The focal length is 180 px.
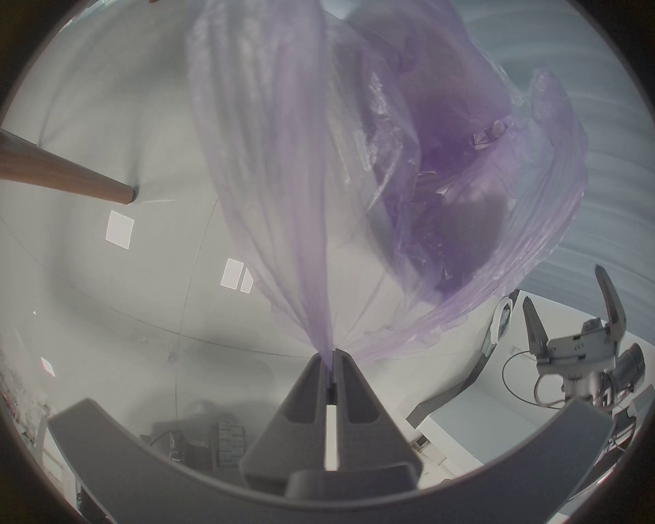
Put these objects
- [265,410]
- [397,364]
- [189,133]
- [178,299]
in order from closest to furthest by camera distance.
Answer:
[189,133]
[178,299]
[265,410]
[397,364]

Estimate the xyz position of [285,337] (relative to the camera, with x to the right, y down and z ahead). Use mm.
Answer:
(-86, 154, 344)

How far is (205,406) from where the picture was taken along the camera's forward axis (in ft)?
0.97

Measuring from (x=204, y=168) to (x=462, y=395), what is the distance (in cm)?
186.8

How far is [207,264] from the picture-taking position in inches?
9.87

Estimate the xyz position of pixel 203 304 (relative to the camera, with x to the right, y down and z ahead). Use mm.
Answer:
(-211, 70, 259)

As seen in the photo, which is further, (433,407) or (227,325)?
(433,407)

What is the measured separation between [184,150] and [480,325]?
1574 mm

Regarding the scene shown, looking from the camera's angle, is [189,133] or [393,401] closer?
[189,133]

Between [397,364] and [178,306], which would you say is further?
[397,364]

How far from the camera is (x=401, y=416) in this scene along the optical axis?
2.429 ft

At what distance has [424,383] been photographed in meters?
0.73

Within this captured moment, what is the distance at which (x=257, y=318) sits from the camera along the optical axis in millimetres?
309

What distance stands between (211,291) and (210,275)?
0.095 ft

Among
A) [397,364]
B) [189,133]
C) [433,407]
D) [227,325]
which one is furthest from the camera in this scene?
[433,407]

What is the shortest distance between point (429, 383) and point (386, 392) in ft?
1.37

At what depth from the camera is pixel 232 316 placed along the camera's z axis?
28.7 centimetres

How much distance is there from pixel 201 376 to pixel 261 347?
0.496 feet

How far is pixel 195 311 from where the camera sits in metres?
0.26

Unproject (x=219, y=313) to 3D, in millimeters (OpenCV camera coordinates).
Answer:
(-189, 88, 275)

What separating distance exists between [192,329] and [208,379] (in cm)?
13.3

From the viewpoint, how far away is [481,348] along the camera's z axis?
1.16 m

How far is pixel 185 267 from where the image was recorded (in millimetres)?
235
